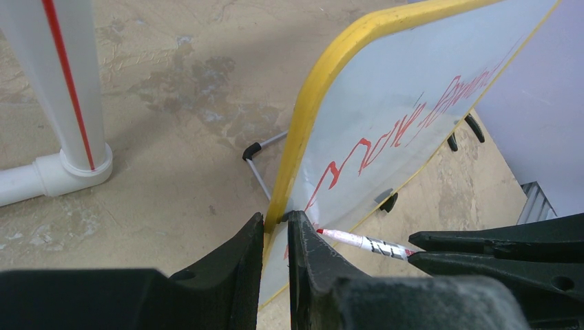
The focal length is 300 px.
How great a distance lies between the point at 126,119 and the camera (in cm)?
29.2

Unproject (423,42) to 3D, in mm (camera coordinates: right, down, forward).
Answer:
(52, -51, 121)

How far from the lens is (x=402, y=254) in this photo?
0.207 m

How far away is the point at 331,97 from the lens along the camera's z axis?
0.096 metres

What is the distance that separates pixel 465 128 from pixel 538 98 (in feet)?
0.561

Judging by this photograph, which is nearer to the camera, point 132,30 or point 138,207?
point 138,207

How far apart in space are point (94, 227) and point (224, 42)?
261mm

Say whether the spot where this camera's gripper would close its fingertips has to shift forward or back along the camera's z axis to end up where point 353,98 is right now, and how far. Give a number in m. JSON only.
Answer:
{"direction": "back", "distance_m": 0.039}

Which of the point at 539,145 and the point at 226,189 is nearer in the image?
the point at 226,189

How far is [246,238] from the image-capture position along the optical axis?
106 mm

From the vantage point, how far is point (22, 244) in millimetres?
227

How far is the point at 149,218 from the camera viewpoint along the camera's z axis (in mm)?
276

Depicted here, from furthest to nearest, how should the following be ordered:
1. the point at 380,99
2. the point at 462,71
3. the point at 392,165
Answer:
the point at 392,165 > the point at 462,71 > the point at 380,99

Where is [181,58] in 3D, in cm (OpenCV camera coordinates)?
(-13.4, -12.8, 34.2)

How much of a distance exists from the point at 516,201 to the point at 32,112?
2.731 ft

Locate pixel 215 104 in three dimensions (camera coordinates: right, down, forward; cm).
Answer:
(-9.5, -7.4, 34.7)

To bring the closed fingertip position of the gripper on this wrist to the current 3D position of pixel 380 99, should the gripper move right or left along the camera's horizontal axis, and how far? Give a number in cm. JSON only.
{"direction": "right", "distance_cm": 4.5}

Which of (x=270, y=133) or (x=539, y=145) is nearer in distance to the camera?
(x=270, y=133)

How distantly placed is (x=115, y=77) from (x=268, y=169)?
187 millimetres

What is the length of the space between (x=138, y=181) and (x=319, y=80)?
0.253 meters

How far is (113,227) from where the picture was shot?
260mm

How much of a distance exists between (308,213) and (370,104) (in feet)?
0.227

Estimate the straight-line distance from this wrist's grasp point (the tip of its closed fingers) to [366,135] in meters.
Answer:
0.059

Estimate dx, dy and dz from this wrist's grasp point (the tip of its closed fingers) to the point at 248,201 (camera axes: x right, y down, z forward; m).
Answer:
(-0.045, 0.014, 0.184)

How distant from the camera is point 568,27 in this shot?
1.803 feet

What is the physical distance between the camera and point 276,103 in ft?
1.288

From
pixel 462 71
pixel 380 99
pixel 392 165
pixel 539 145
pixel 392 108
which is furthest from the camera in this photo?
pixel 539 145
